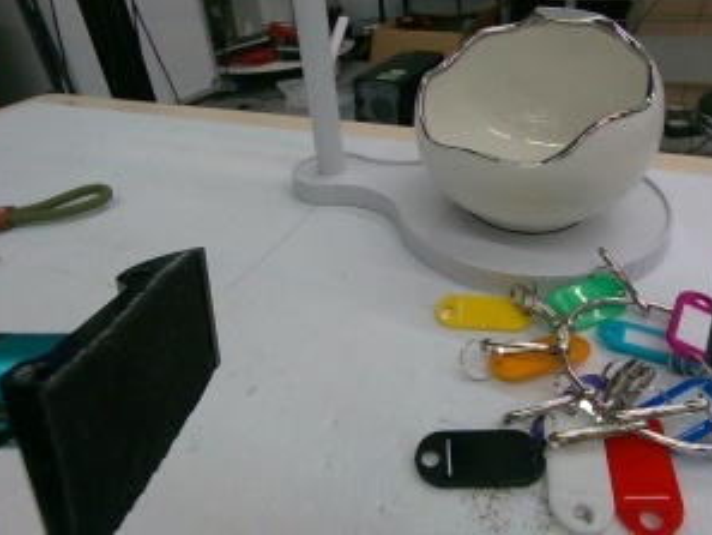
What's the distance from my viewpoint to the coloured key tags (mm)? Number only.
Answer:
182
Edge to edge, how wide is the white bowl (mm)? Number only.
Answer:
123
